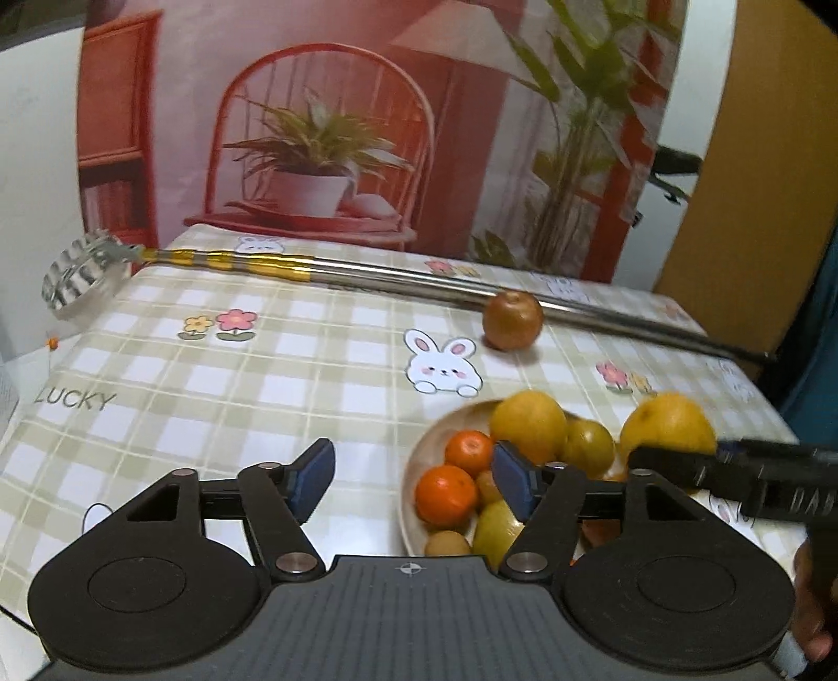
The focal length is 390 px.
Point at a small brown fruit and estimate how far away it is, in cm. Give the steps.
Position in the image: (513, 315)
Opposite edges: (483, 323), (543, 317)
Span in pixels = √((543 - 483)² + (323 - 317)²) = 60 px
Physical span ≈ 6.2 cm
Depth = focal length × physical span / span in pixels = 390 × 6.2 / 60 = 40.3 cm
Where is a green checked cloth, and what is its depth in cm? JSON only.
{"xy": [216, 374], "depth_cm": 30.0}
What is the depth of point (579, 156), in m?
0.68
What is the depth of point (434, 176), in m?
0.69
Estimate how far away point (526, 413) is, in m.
0.25
